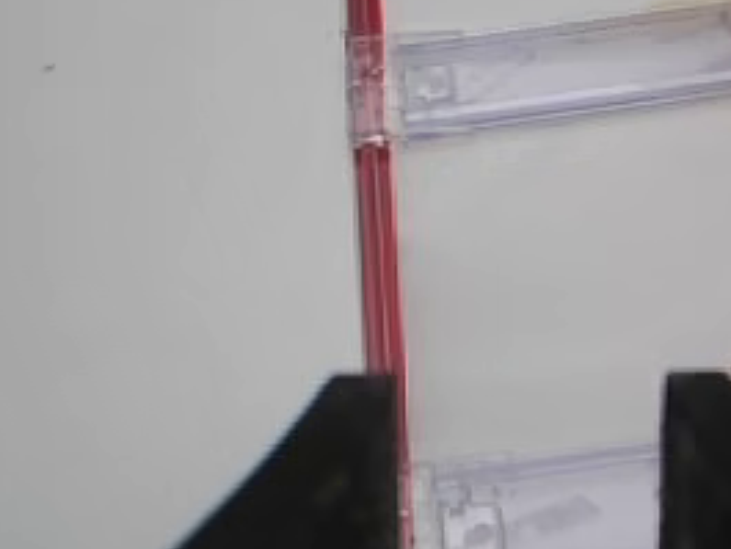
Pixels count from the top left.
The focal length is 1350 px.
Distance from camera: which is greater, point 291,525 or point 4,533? Probably point 4,533.
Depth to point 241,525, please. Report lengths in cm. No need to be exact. About 9 cm from the camera.
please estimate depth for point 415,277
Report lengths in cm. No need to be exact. About 38 cm from the camera.
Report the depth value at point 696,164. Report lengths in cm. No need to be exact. The depth is 38 cm.
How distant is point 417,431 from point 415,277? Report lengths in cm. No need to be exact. Estimated: 5 cm.
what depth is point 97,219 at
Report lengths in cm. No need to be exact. It's about 40 cm away.
